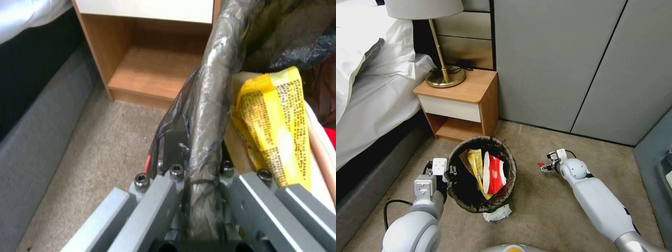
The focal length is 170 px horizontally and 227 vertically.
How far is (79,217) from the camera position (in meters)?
0.49

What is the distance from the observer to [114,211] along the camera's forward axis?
7.7 centimetres

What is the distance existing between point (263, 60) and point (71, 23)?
55.6 cm

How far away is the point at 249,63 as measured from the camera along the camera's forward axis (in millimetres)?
188

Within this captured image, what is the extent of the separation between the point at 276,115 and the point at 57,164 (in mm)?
632

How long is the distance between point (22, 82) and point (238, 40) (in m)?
0.49

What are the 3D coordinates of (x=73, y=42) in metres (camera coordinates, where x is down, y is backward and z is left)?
(-0.210, -0.545, 0.301)

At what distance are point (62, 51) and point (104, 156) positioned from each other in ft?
0.90

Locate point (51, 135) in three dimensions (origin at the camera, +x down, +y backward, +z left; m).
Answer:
(0.012, -0.524, 0.356)

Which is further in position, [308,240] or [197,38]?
[197,38]

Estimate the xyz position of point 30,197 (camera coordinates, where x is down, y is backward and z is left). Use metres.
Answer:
(0.143, -0.482, 0.385)

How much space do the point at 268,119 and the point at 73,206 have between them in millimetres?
540

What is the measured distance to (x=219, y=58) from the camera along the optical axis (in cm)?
11.2

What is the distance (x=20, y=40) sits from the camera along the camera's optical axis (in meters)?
0.38

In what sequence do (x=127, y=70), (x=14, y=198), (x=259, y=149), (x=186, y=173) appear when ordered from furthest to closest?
(x=127, y=70) > (x=14, y=198) > (x=259, y=149) > (x=186, y=173)

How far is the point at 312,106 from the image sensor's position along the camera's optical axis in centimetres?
22.8

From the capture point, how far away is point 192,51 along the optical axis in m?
0.68

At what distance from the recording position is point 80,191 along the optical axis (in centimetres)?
52.8

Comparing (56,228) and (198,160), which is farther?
(56,228)

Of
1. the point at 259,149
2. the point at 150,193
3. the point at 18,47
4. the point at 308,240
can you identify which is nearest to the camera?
the point at 308,240

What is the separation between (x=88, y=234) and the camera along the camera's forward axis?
68mm

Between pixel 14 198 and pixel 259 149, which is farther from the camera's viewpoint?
pixel 14 198

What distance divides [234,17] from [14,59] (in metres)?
0.47
